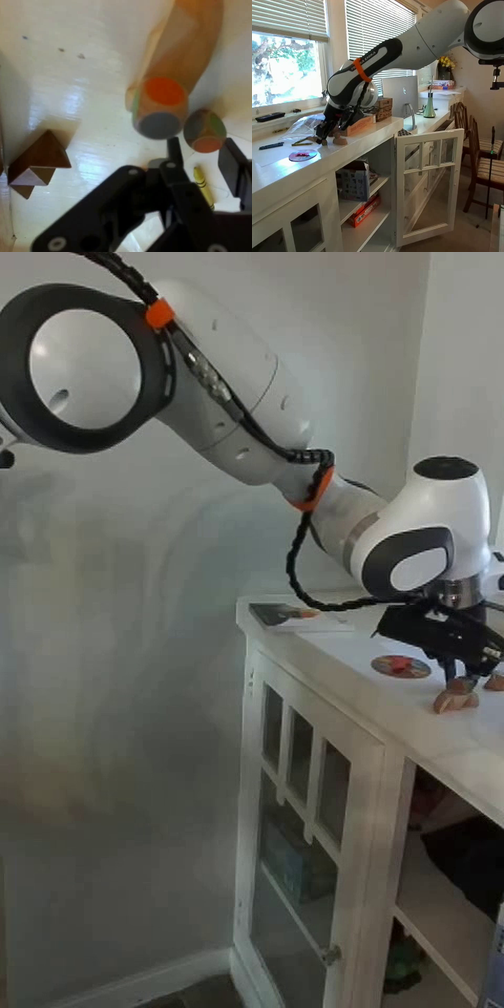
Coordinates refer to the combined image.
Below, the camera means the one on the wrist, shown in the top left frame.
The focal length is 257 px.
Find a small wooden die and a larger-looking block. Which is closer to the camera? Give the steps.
Small wooden die: pixel (204, 131), depth ≈ 13.8 cm
Larger-looking block: pixel (161, 112), depth ≈ 9.2 cm
Depths: 9.2 < 13.8
Closer to the camera: larger-looking block
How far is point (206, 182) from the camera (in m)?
0.219
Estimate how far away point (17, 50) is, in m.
0.121
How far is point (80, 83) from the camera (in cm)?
13.7
